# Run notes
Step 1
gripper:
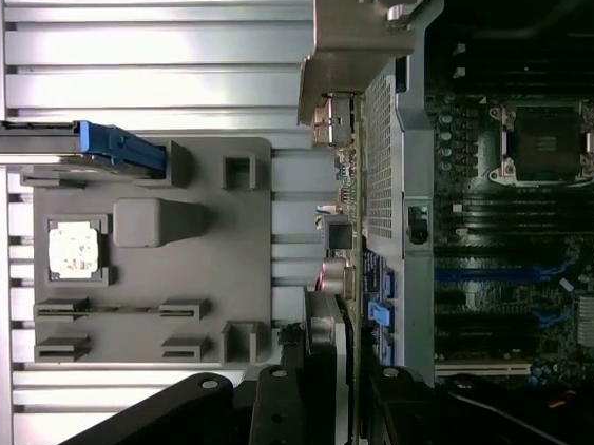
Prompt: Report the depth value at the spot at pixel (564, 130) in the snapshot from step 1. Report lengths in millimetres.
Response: 359

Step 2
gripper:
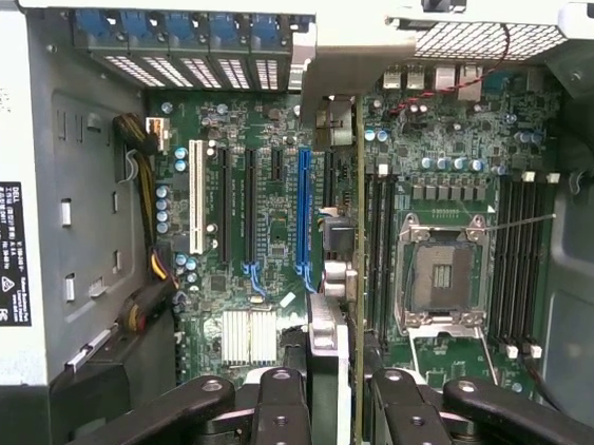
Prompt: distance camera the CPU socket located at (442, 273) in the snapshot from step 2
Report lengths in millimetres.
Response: 339

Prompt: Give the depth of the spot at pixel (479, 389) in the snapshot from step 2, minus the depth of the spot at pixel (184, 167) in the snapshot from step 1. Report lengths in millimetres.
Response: -270

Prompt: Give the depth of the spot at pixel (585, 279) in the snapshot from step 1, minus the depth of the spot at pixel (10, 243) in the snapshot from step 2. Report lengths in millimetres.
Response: 181

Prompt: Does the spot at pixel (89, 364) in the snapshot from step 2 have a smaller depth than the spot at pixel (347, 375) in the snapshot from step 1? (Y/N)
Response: N

